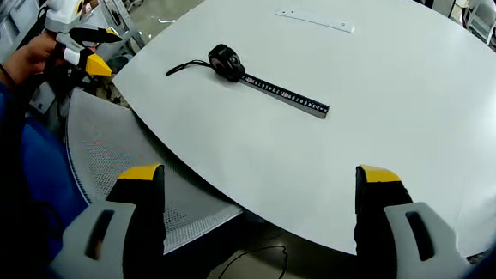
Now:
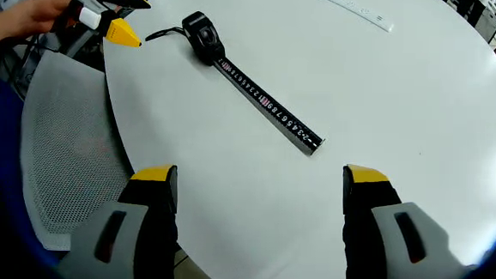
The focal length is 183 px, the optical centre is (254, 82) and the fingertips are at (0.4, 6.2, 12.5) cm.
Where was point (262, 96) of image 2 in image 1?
[282, 92]
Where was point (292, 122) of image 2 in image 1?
[307, 101]
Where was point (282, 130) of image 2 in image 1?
[302, 108]
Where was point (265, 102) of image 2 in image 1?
[286, 95]
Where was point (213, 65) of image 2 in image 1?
[238, 81]
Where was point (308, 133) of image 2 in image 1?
[319, 105]
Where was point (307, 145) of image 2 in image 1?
[321, 112]
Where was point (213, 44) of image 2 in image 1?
[238, 66]
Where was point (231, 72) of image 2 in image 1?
[254, 83]
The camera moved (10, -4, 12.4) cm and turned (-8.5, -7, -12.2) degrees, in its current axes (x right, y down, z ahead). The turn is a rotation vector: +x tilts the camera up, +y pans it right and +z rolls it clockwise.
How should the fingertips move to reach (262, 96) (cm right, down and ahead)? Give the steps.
Match in image 1: (282, 92)
Lens distortion: small
With the camera's turn undone = (282, 92) rotated by (8.5, 7, 12.2) degrees = (305, 73)
Parallax in x = 305 - 262 = 43 px
Pixels from centre = 305 - 254 = 51 px
Depth = (focal length * move right - pixels from centre * move ahead) / parallax = (183 * 10 - 51 * 12.4) / 43 = (1830 - 632.4) / 43 = 1197.6 / 43 = 27.9 cm
Right of the camera = (x - centre x) * depth / focal length = (262 - 254) * 27.9 / 183 = 1.2 cm
Down from the camera = (y - centre y) * depth / focal length = (96 - 82) * 27.9 / 183 = 2.1 cm
From the fingertips = (right, down, depth) - fingertips = (1.2, 2.1, 27.9) - (0.4, 6.2, 12.5) = (0.8, -4.1, 15.4) cm
Between the fingers? no
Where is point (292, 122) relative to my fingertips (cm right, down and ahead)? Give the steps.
Match in image 1: (307, 101)
Lens distortion: small
With the camera's turn undone = (307, 101) rotated by (8.5, 7, 12.2) degrees = (329, 88)
Parallax in x = 329 - 292 = 37 px
Pixels from centre = 329 - 254 = 75 px
Depth = (focal length * move right - pixels from centre * move ahead) / parallax = (183 * 10 - 75 * 12.4) / 37 = (1830 - 930) / 37 = 900 / 37 = 24.3 cm
Right of the camera: about 5.2 cm
Down from the camera: about 5.5 cm
From the fingertips = (right, down, depth) - fingertips = (5.2, 5.5, 24.3) - (0.4, 6.2, 12.5) = (4.8, -0.7, 11.8) cm
Between the fingers? no
